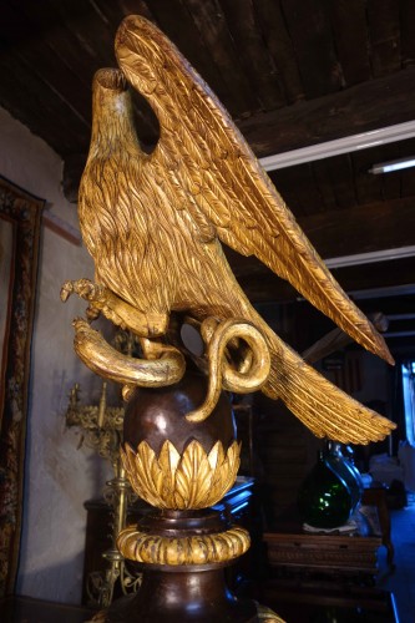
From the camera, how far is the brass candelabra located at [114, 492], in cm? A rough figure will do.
About 221 centimetres

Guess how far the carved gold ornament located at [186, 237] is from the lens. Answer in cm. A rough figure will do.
About 121 centimetres

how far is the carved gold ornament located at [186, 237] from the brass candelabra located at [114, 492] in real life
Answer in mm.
About 1274 millimetres

